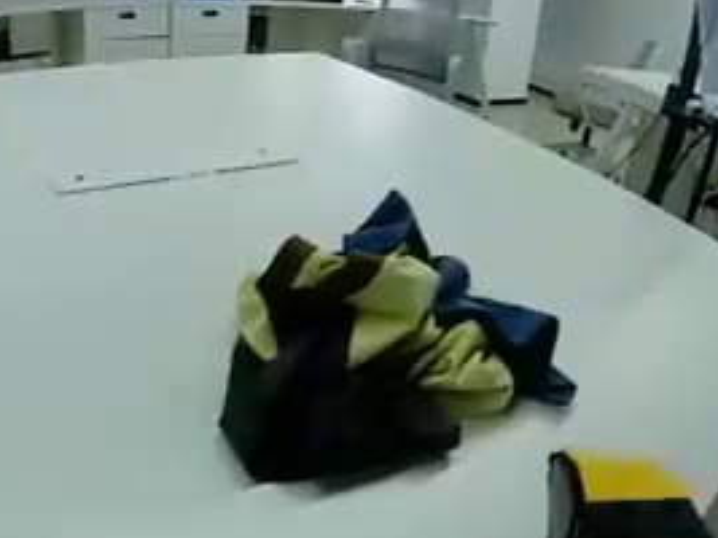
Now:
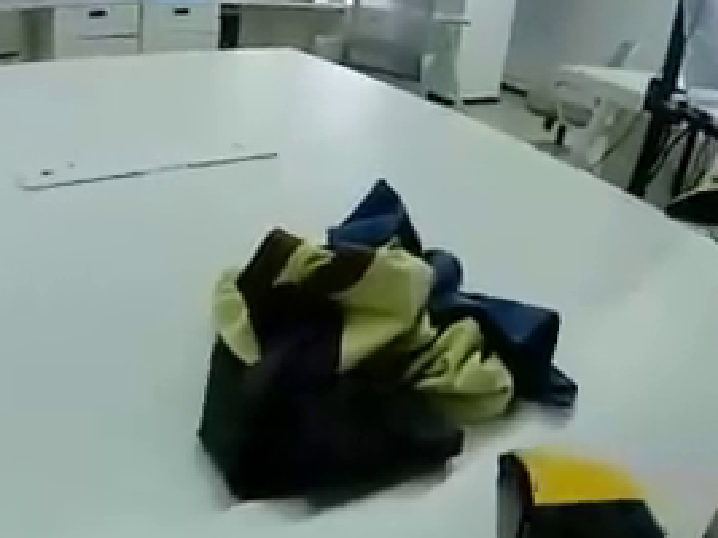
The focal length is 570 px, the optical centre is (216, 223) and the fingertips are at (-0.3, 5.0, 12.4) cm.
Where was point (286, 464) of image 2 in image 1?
[300, 453]
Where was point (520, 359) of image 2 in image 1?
[520, 359]
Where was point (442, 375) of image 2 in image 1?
[445, 373]
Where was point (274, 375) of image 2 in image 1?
[289, 372]
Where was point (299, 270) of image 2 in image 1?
[314, 274]
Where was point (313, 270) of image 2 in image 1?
[327, 274]
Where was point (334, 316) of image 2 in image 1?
[347, 317]
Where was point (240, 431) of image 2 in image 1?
[257, 424]
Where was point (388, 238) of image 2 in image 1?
[397, 245]
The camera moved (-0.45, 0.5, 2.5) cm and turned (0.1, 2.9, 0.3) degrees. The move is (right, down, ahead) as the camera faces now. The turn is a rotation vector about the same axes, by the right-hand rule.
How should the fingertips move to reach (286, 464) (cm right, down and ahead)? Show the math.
Same point in image 1: (300, 453)
Lens distortion: too large to triangulate
Estimated depth ≈ 25.4 cm
Right of the camera ≈ 3.3 cm
Down from the camera ≈ 11.5 cm
Offset = (right, down, depth) - fingertips = (3.3, 11.5, 25.4) - (-0.3, 5.0, 12.4) = (3.6, 6.5, 13.0) cm
Between the fingers? no
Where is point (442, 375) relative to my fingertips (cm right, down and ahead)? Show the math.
Same point in image 1: (445, 373)
Lens distortion: too large to triangulate
Estimated depth ≈ 29.2 cm
Right of the camera ≈ 12.6 cm
Down from the camera ≈ 8.5 cm
Offset = (right, down, depth) - fingertips = (12.6, 8.5, 29.2) - (-0.3, 5.0, 12.4) = (12.9, 3.5, 16.8) cm
Between the fingers? no
